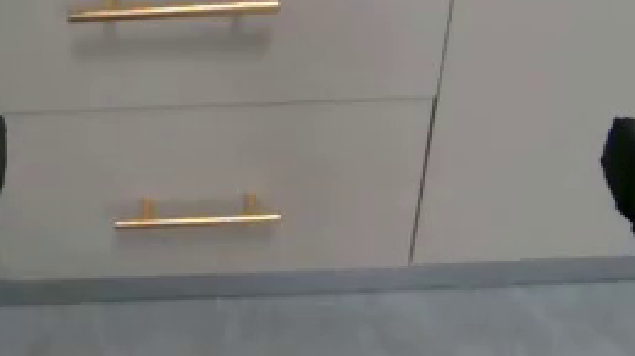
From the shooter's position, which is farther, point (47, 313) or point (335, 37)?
point (47, 313)

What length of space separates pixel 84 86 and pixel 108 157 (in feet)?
0.289

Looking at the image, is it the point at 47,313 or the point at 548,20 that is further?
the point at 47,313

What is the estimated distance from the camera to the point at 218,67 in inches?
26.09

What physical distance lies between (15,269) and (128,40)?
34.4 cm

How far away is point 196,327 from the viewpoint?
898 mm

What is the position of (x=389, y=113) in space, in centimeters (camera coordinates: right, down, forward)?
(6.3, -5.9, 72.6)

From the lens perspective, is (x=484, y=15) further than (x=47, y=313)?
No

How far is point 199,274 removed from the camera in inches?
34.67

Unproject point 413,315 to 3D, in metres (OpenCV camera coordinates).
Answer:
(0.105, 0.153, 0.909)

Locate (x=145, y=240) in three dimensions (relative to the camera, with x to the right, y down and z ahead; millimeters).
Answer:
(-180, 64, 824)

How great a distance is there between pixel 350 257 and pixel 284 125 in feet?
0.720

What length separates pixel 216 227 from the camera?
82.1 cm

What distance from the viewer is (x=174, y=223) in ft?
2.542

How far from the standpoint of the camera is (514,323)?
908mm

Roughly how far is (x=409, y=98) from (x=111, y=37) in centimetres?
26.4

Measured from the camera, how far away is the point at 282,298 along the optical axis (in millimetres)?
920

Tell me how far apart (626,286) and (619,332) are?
63 mm

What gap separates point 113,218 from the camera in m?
0.792

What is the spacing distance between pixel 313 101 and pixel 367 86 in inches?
1.90

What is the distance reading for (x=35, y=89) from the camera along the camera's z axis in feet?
2.150
